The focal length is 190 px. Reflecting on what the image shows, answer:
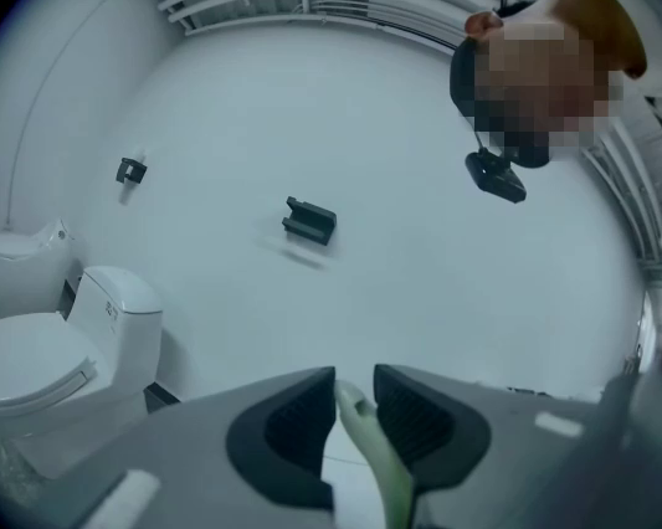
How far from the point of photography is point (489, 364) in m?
0.593

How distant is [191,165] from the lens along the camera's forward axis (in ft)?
2.536

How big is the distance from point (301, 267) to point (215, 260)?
366 mm

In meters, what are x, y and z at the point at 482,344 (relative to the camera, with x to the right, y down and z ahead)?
(0.643, 0.341, 0.607)

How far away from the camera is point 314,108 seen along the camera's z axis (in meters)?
0.757

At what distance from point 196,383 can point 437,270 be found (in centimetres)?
115.1

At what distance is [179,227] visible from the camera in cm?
74.4

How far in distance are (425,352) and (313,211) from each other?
66.8 centimetres

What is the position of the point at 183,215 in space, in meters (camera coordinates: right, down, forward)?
(-0.682, -0.230, 0.748)

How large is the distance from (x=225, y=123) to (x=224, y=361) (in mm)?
1123

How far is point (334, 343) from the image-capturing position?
2.150 ft

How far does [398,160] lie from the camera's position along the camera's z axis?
70.9 centimetres

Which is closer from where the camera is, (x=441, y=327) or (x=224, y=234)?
(x=441, y=327)

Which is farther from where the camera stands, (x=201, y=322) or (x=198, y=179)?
(x=198, y=179)

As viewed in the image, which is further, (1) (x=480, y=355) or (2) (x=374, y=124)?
(2) (x=374, y=124)

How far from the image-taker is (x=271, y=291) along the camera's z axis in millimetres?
690

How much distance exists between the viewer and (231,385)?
0.662m

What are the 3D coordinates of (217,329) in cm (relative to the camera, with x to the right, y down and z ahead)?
(-46.6, 25.9, 68.8)

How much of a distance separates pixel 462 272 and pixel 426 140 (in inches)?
24.36

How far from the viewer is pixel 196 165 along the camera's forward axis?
77.0 cm

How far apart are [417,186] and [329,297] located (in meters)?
0.571
